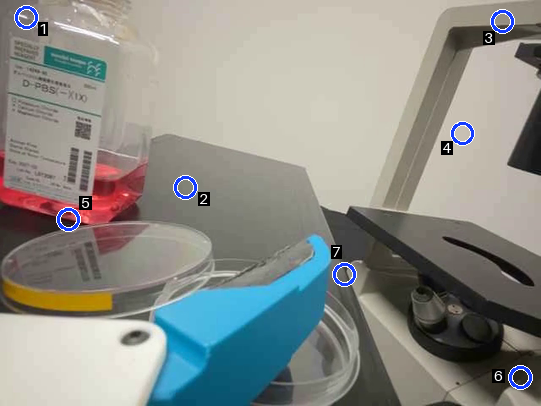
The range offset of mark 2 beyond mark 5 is 111 millimetres.
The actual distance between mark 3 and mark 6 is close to 281 millimetres.
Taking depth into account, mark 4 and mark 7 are 772 millimetres apart.
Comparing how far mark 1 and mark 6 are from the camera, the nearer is mark 1.
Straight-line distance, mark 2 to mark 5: 124 millimetres.
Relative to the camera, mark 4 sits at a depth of 881 millimetres.
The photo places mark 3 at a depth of 310 millimetres.
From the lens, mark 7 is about 262 millimetres away.
